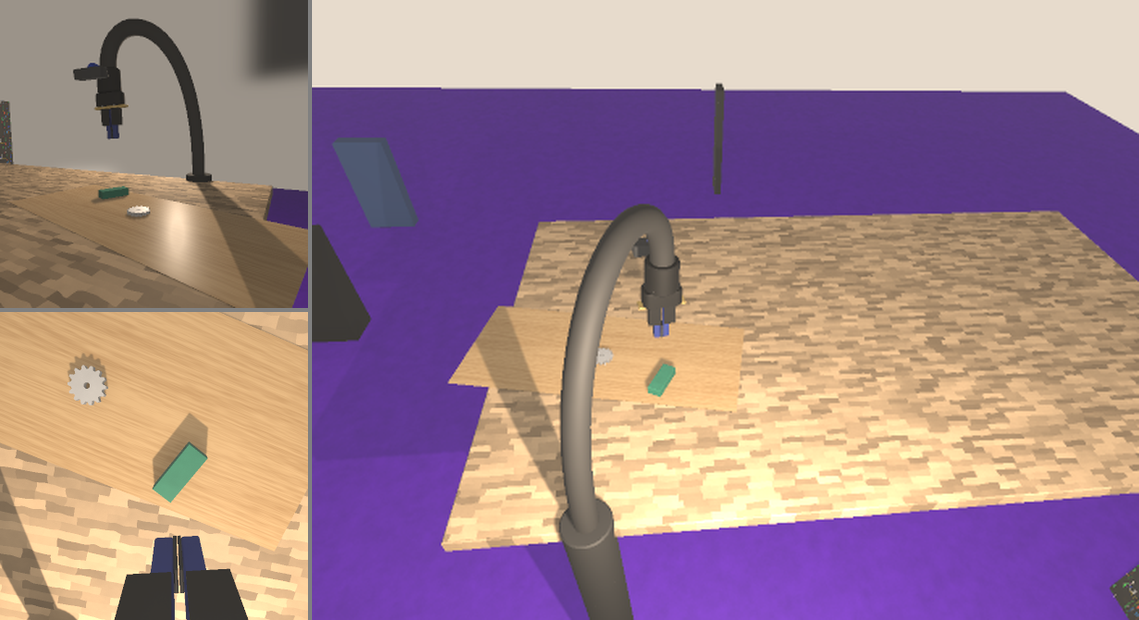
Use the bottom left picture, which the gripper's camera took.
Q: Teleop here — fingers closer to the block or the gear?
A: the block
